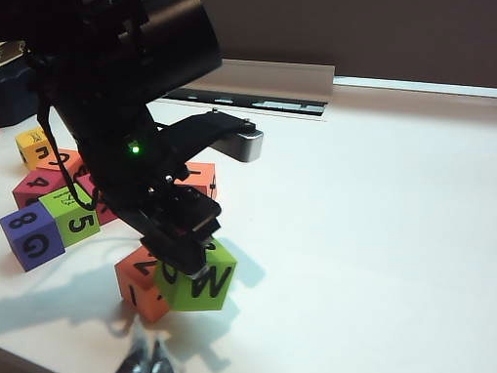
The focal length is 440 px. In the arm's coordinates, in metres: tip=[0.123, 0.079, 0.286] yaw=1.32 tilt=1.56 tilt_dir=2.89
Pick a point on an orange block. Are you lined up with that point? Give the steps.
Orange block: pixel (136, 269)
Spot straight below the gripper: below the image
Gap right in the image ≈ -0.070 m
Gap up in the image ≈ 0.257 m
Image right, in the arm's axes = (cos(yaw), sin(yaw)) = (cos(1.32), sin(1.32)) = (0.248, 0.969)
Image up, in the arm's axes = (-sin(yaw), cos(yaw)) = (-0.969, 0.248)
Move = gap right × image right + gap up × image up = -0.070 × (0.248, 0.969) + 0.257 × (-0.969, 0.248) = (-0.266, -0.004) m
Target = tip + move = (0.123, 0.079) + (-0.266, -0.004) = (-0.143, 0.075) m
Distance to move = √((-0.266)² + (-0.004)²) = 0.266 m
Lined up (within 0.02 m)? 0.266 ≥ 0.02, so no
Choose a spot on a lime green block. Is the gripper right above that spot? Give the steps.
Lime green block: pixel (205, 293)
Spot straight below the gripper: below the image
Gap right in the image ≈ -0.001 m
Gap up in the image ≈ 0.210 m
Image right, in the arm's axes = (cos(yaw), sin(yaw)) = (cos(1.32), sin(1.32)) = (0.248, 0.969)
Image up, in the arm's axes = (-sin(yaw), cos(yaw)) = (-0.969, 0.248)
Move = gap right × image right + gap up × image up = -0.001 × (0.248, 0.969) + 0.210 × (-0.969, 0.248) = (-0.204, 0.051) m
Target = tip + move = (0.123, 0.079) + (-0.204, 0.051) = (-0.081, 0.130) m
Distance to move = √((-0.204)² + 0.051²) = 0.210 m
Lined up (within 0.02 m)? 0.210 ≥ 0.02, so no
